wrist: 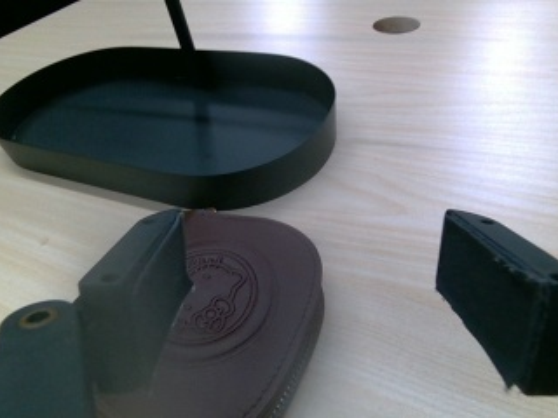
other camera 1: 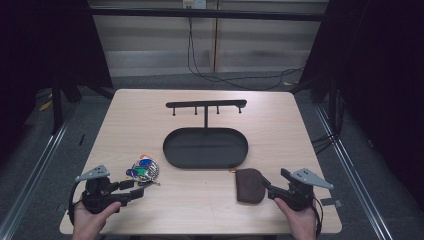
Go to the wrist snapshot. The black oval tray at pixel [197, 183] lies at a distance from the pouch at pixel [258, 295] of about 9 centimeters.
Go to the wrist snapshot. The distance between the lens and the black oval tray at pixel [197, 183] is 22 centimeters.
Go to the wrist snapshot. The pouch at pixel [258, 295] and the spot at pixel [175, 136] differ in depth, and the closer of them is the pouch at pixel [258, 295].
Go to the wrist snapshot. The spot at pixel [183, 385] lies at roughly 14 centimeters from the camera.
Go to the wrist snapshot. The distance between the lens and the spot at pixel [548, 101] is 28 centimeters.
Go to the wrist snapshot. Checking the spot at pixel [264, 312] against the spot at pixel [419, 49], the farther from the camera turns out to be the spot at pixel [419, 49].
